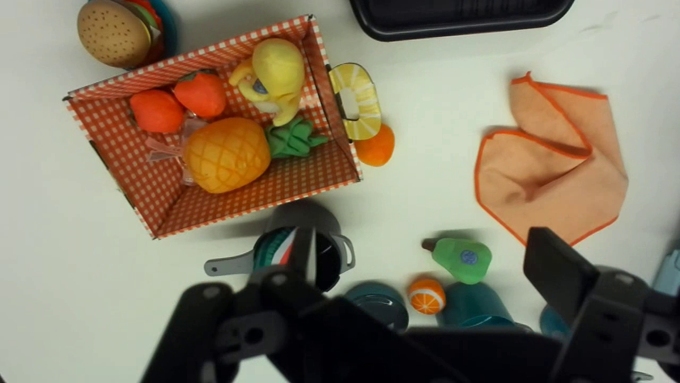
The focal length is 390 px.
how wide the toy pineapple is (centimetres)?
9.3 cm.
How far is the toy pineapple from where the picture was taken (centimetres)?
42.1 cm.
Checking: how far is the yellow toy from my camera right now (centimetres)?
35.9 cm.
